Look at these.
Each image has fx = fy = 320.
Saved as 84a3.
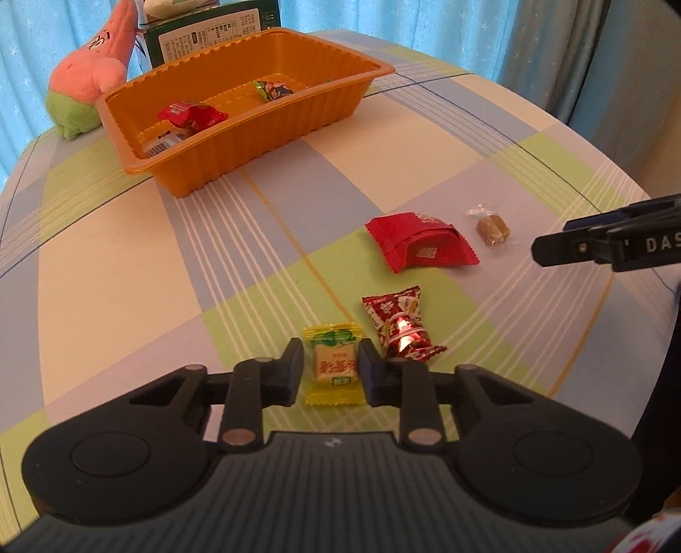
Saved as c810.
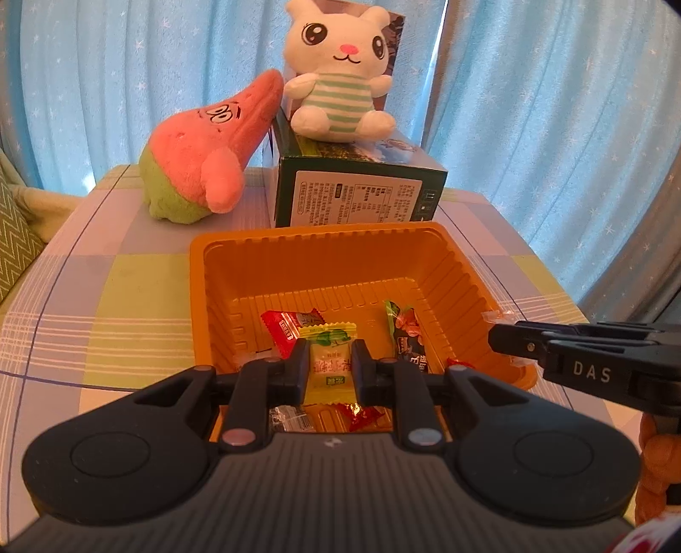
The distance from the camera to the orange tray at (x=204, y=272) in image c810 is 9.4 inches.
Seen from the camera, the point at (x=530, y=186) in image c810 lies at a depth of 26.1 inches.
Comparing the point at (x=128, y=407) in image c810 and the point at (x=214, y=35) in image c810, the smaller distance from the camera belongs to the point at (x=128, y=407) in image c810.
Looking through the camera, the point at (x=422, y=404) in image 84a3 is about 2.8 inches away.
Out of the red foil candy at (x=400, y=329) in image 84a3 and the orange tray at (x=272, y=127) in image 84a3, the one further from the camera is the orange tray.
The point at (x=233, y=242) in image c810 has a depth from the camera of 10.7 inches.
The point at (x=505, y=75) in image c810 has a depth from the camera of 20.2 inches.
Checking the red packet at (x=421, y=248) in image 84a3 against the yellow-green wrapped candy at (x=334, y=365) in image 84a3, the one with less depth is the yellow-green wrapped candy.
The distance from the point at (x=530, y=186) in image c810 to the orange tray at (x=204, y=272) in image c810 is 30.0 inches.
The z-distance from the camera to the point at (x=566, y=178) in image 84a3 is 10.6 inches.
